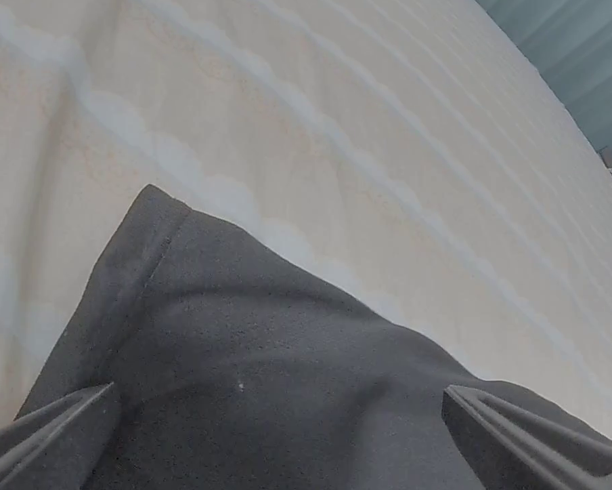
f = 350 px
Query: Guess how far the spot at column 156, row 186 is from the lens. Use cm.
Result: 11.8 cm
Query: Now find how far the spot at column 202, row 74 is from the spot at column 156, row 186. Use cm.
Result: 6.6 cm
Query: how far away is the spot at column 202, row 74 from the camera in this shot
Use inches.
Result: 5.8 in
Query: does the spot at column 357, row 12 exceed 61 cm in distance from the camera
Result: no
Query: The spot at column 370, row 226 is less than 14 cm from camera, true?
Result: no
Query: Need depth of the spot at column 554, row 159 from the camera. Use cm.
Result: 51.1 cm
